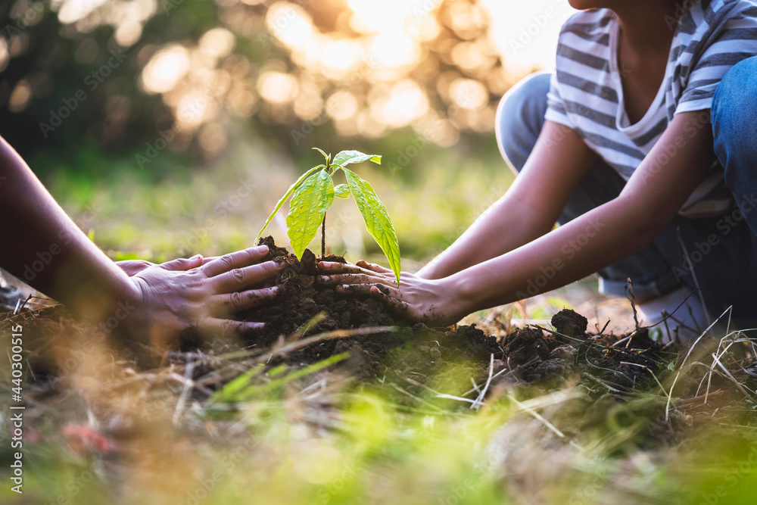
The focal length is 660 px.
What does the green leaf located at 376,219 measure lengthwise?
=> 133 mm.
dist the seedling located at 322,197 to the green leaf located at 376,219?
=> 62 mm.
